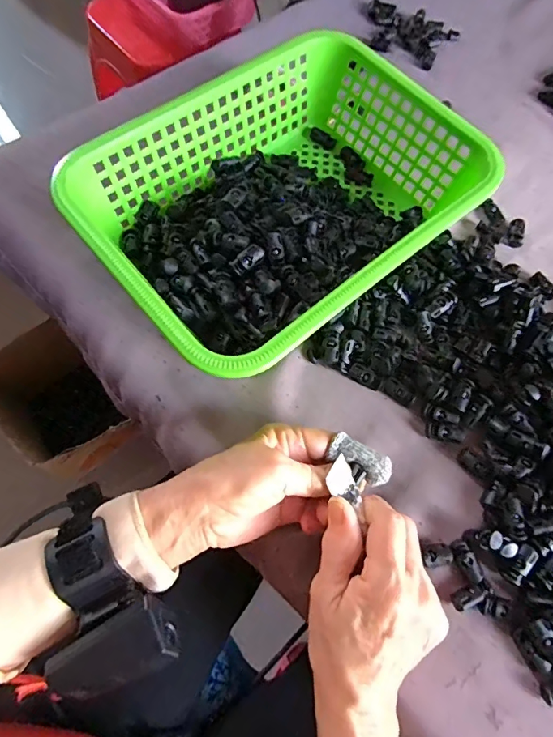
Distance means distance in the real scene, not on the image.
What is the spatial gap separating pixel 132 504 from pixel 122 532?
17 millimetres

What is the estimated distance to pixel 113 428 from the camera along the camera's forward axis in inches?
26.95

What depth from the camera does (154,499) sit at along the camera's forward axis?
269 mm

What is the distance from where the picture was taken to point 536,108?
49.0 centimetres

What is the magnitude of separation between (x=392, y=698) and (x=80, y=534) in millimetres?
204

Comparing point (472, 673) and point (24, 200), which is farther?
point (24, 200)

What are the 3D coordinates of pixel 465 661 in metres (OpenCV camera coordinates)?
(0.124, 0.192, 0.295)

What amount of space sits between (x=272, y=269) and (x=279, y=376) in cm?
8.4

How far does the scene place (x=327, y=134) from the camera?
449mm

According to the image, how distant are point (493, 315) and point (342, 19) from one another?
0.410 m

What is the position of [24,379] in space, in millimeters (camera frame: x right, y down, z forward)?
(-393, 17, 704)

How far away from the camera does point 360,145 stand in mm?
439

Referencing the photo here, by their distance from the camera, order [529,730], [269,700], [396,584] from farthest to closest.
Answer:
[269,700], [529,730], [396,584]

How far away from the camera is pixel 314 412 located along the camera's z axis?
35.0 centimetres

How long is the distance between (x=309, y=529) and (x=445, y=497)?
109 mm

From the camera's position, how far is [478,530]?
31.6 centimetres

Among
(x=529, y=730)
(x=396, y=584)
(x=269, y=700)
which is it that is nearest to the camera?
(x=396, y=584)

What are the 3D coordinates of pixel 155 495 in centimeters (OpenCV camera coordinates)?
(-7.3, 7.6, 27.0)

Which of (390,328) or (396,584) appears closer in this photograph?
(396,584)

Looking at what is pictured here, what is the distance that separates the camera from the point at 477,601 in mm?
298

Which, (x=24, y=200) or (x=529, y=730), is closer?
(x=529, y=730)

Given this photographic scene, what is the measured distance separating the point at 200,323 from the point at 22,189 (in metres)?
0.233

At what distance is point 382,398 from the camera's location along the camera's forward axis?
1.171ft
